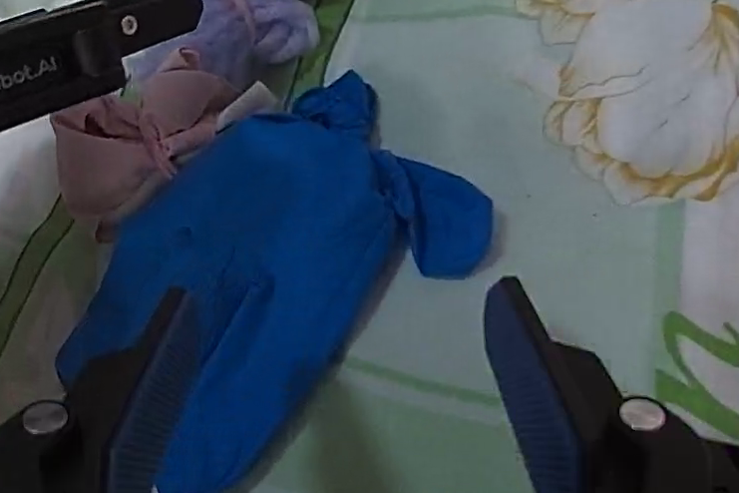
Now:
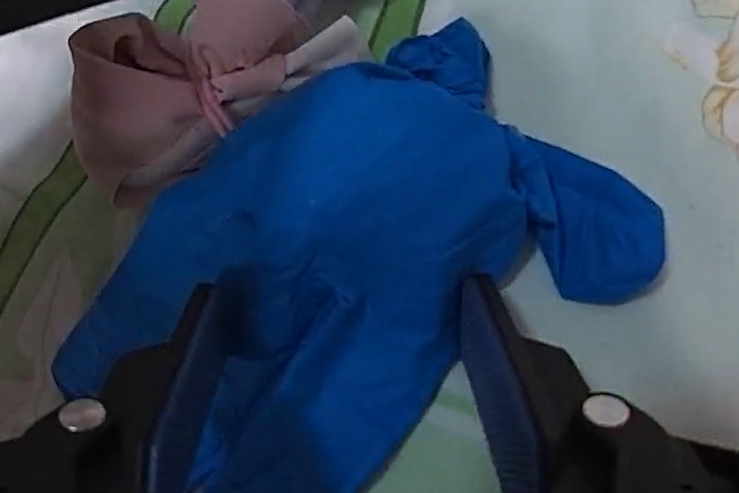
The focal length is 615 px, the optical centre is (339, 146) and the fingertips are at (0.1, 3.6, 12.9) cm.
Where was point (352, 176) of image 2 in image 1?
[255, 199]
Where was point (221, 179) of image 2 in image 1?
[171, 213]
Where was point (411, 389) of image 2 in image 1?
[312, 352]
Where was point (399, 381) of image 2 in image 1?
[302, 346]
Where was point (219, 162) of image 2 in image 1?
[169, 200]
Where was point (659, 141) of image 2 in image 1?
[507, 149]
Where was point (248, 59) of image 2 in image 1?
[186, 122]
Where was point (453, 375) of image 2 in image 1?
[342, 340]
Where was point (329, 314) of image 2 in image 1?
[248, 300]
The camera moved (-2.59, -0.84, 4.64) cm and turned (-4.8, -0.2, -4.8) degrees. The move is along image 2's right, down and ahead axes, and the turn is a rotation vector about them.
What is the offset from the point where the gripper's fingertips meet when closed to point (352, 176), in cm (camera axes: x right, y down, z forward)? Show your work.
In image 1: (255, 199)
Lens distortion: small
Without the rotation = (255, 199) rotated by (4.8, 0.2, 4.8) degrees = (255, 140)
Parallax in x = 255 − 352 = -97 px
Pixels from centre = 255 − 339 = -84 px
Depth = (focal length × move right − pixels from centre × move ahead) / parallax = (615 × (-2.59) − (-84) × 4.64) / (-97) = (-1592.85 − (-389.76)) / (-97) = -1203.09 / (-97) = 12.4 cm
Right of the camera = (x − centre x) × depth / focal length = (352 − 339) × 12.4 / 615 = 0.3 cm
Down from the camera = (y − centre y) × depth / focal length = (176 − 146) × 12.4 / 615 = 0.6 cm
Offset = (right, down, depth) − fingertips = (0.3, 0.6, 12.4) − (0.1, 3.6, 12.9) = (0.2, -3.0, -0.5) cm
Between the fingers? no
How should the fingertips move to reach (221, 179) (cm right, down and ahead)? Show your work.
In image 1: (171, 213)
Lens distortion: too large to triangulate
Estimated depth ≈ 13.4 cm
Right of the camera = (x − centre x) × depth / focal length = (221 − 339) × 13.4 / 615 = -2.6 cm
Down from the camera = (y − centre y) × depth / focal length = (179 − 146) × 13.4 / 615 = 0.7 cm
Offset = (right, down, depth) − fingertips = (-2.6, 0.7, 13.4) − (0.1, 3.6, 12.9) = (-2.7, -2.9, 0.5) cm
Between the fingers? no
